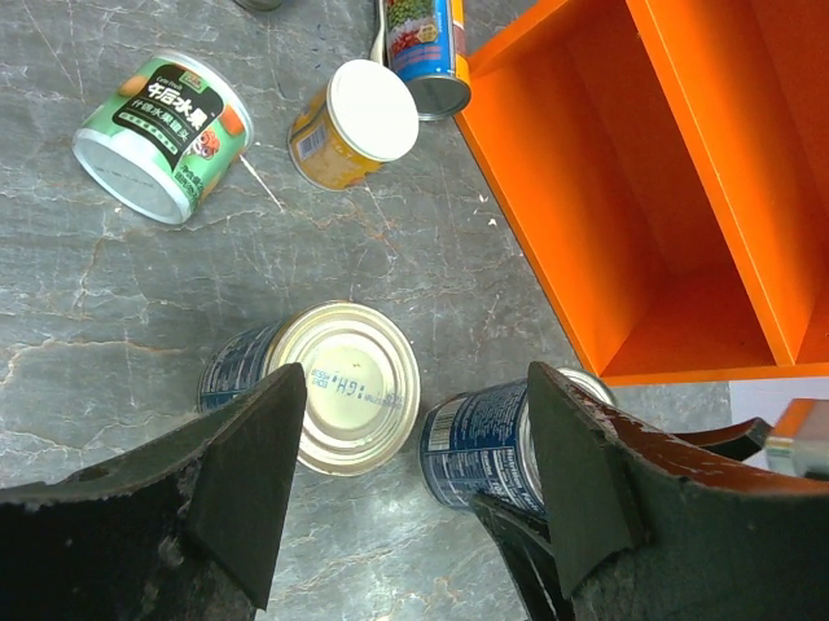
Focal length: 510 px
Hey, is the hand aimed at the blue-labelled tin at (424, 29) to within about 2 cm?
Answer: Nope
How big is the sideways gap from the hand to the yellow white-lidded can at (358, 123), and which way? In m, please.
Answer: Laterally, the yellow white-lidded can at (358, 123) lies away from the gripper tips by 0.036 m left.
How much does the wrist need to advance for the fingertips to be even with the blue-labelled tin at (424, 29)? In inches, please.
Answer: Depth-wise, along the approach, the blue-labelled tin at (424, 29) lies in front of the fingers by 13.2 in.
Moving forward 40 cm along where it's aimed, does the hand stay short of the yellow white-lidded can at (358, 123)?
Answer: Nope
